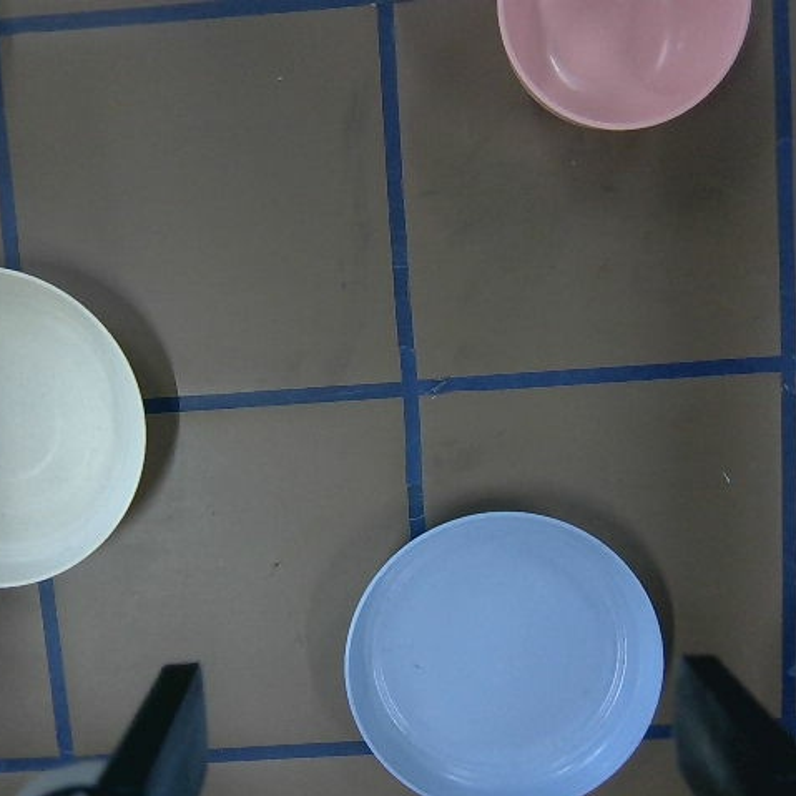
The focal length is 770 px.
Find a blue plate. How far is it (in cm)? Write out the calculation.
Pixel: (504, 652)
Opposite edges: (346, 654), (662, 654)
Apparent span = 662 − 346 = 316 px
Real span ≈ 20.2 cm
Depth = focal length × real span / apparent span = 770 × 20.2 / 316 = 49.2 cm
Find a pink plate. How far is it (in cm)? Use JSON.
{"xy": [612, 65], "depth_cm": 46.5}
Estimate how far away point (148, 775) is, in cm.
11.1
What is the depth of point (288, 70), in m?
0.474
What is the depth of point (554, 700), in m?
0.512
